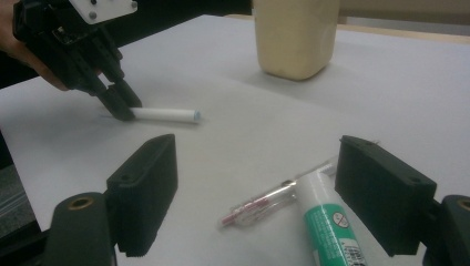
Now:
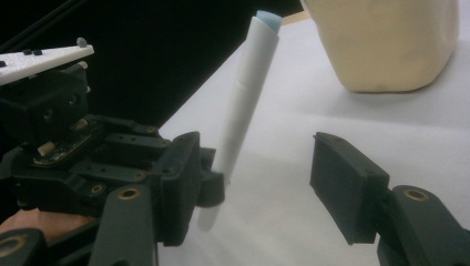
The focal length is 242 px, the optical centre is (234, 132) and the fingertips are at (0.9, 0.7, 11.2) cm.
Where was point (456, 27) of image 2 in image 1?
[330, 50]
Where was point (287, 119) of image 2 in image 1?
[214, 78]
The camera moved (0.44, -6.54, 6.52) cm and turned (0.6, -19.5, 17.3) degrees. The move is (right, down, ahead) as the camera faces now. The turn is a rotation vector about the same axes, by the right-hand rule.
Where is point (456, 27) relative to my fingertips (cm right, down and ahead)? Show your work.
In image 1: (330, 50)
Lens distortion: small
Corrected for the turn = (330, 50) rotated by (-0.6, 19.5, -17.3) degrees = (405, -7)
Disparity in x = 405 - 456 = -51 px
Pixels from centre = 405 - 234 = 171 px
Depth = (focal length * move right - pixels from centre * move ahead) / disparity = (242 * 0.44 - 171 * 6.52) / (-51) = (106.48 - 1114.92) / (-51) = -1008.44 / (-51) = 19.8 cm
Right of the camera: about 18.3 cm
Down from the camera: about -8.7 cm
From the fingertips = (right, down, depth) - fingertips = (18.3, -8.7, 19.8) - (0.9, 0.7, 11.2) = (17.4, -9.4, 8.6) cm
Would the fingertips close on that exact spot? no
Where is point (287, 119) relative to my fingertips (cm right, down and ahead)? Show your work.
In image 1: (214, 78)
Lens distortion: small
Corrected for the turn = (214, 78) rotated by (-0.6, 19.5, -17.3) degrees = (281, 76)
Disparity in y = 76 - 119 = -43 px
Pixels from centre = 76 - 132 = -56 px
Depth = (focal length * move down - pixels from centre * move ahead) / disparity = (242 * (-6.54) - (-56) * 6.52) / (-43) = (-1582.68 - (-365.12)) / (-43) = -1217.56 / (-43) = 28.3 cm
Right of the camera = (x - centre x) * depth / focal length = (287 - 234) * 28.3 / 242 = 6.2 cm
Down from the camera = (y - centre y) * depth / focal length = (119 - 132) * 28.3 / 242 = -1.5 cm
From the fingertips = (right, down, depth) - fingertips = (6.2, -1.5, 28.3) - (0.9, 0.7, 11.2) = (5.3, -2.2, 17.1) cm
Would the fingertips close on that exact spot? no
